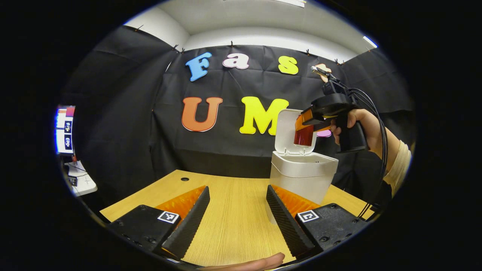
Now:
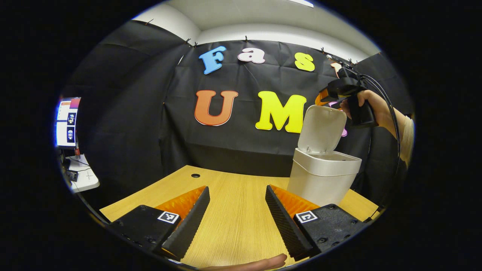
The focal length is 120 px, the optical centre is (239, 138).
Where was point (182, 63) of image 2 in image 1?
[169, 70]
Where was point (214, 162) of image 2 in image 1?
[202, 165]
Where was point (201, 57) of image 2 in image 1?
[187, 64]
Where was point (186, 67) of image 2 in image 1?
[174, 74]
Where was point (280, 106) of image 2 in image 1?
[263, 110]
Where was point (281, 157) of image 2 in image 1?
[265, 159]
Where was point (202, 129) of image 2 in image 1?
[189, 135]
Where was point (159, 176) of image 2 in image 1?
[151, 180]
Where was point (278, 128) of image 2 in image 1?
[262, 131]
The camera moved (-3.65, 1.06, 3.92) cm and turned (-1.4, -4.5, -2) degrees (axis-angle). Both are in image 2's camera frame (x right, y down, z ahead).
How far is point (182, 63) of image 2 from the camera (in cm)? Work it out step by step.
Match in image 1: (169, 70)
Lens distortion: too large to triangulate
Depth by eye ≈ 72.8 cm
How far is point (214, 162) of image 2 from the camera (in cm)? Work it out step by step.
Match in image 1: (202, 165)
Lens distortion: too large to triangulate
Depth by eye ≈ 73.7 cm
